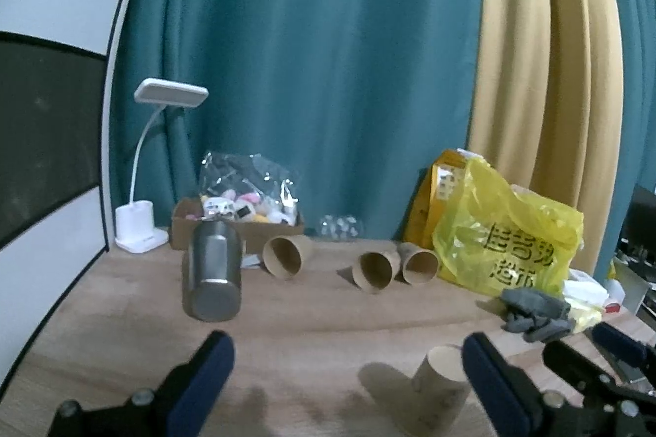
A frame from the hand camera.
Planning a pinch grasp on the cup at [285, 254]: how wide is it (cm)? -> Around 7.5 centimetres
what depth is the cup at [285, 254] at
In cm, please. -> Around 52.6 centimetres
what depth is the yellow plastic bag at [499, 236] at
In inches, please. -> Around 22.2 inches
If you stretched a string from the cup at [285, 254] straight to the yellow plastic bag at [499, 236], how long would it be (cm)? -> Around 42.3 centimetres
